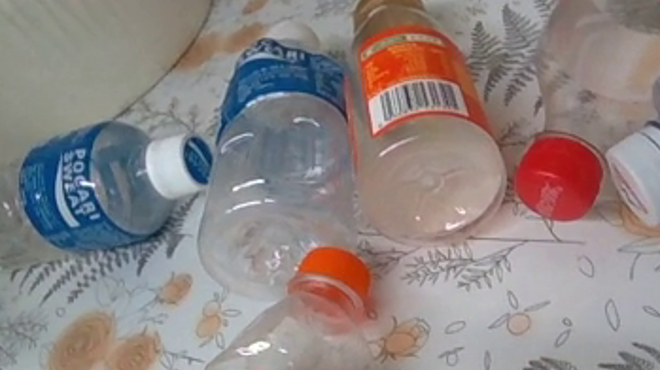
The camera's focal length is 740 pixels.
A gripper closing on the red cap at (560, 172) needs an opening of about 3 cm.
